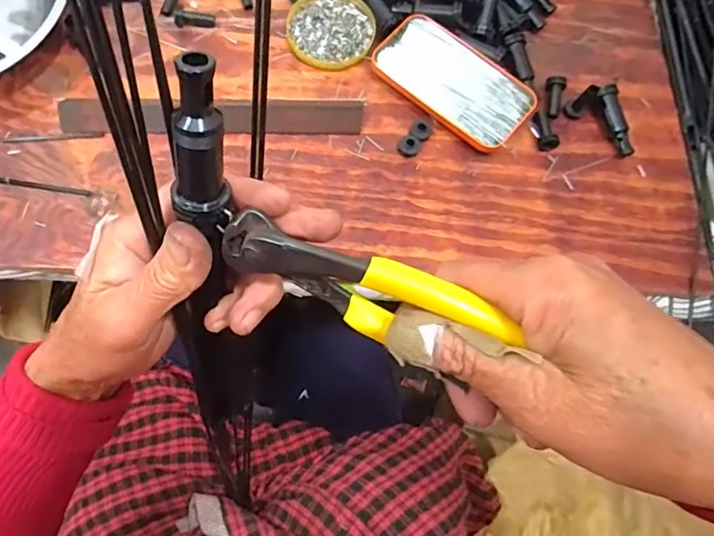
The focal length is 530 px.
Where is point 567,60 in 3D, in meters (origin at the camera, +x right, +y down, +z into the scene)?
(0.204, -0.204, 0.534)

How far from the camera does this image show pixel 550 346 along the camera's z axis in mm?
194

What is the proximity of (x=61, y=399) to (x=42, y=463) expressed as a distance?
1.75 inches

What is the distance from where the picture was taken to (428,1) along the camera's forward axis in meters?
0.510

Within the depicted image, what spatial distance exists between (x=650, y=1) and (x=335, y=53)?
33.8cm

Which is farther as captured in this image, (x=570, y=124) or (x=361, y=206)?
(x=570, y=124)

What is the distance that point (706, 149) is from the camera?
0.534 metres

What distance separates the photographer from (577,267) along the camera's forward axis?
0.640 feet

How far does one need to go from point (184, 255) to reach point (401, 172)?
0.984 feet

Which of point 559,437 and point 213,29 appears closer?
point 559,437

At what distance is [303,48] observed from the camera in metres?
0.494

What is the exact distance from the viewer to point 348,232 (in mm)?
450

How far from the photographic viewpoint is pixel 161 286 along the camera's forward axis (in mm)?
219

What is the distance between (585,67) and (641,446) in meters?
0.458

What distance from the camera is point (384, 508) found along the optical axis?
0.474m

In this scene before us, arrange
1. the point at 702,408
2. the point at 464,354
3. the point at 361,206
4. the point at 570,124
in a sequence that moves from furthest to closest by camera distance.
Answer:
the point at 570,124, the point at 361,206, the point at 464,354, the point at 702,408

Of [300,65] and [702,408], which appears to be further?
[300,65]

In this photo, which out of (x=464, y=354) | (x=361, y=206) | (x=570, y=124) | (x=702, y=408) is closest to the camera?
(x=702, y=408)

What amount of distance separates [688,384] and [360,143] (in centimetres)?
35.2

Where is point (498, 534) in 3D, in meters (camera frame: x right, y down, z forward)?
(0.185, 0.353, 0.749)

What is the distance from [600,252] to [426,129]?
184 millimetres

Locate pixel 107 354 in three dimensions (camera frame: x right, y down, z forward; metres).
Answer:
(-0.109, 0.038, 0.222)

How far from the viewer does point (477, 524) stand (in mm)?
683
